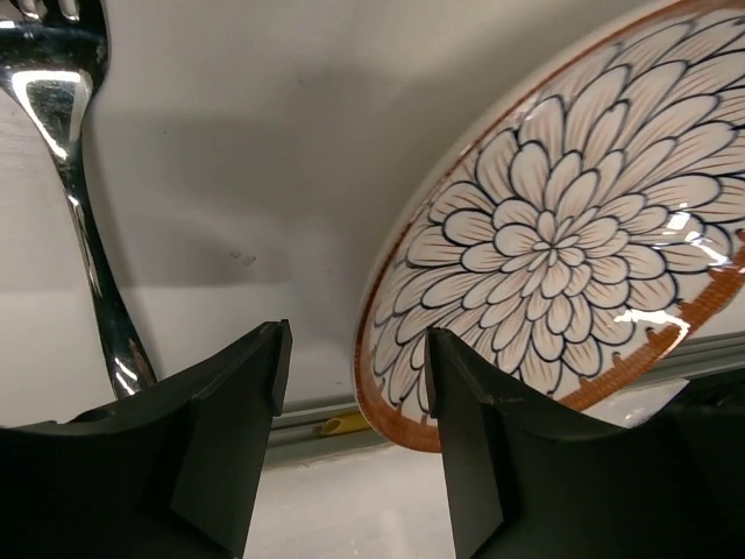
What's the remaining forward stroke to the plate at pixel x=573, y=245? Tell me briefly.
The plate is 59 mm ahead.

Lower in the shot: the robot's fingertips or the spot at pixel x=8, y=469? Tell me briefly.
In the shot, the spot at pixel x=8, y=469 appears lower than the robot's fingertips.

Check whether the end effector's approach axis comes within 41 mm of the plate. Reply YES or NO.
NO

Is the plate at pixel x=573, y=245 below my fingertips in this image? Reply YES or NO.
NO.

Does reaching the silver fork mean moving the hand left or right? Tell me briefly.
From what I can see, left.

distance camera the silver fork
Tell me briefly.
About 95 mm from the camera.

